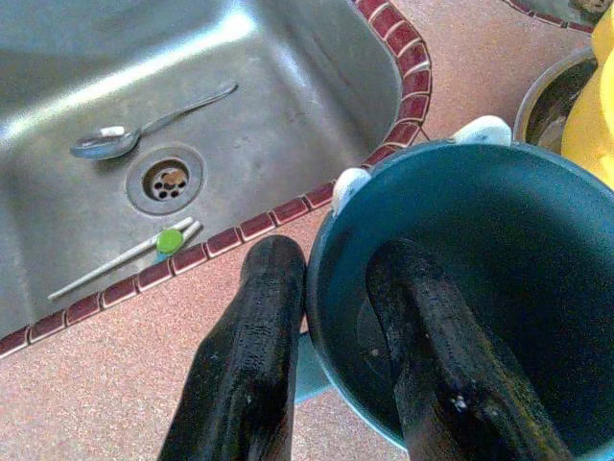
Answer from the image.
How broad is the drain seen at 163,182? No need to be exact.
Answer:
About 8 centimetres, judging by the image.
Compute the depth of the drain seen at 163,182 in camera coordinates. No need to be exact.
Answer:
Close to 41 centimetres.
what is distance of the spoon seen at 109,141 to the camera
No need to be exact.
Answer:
That's 42 centimetres.
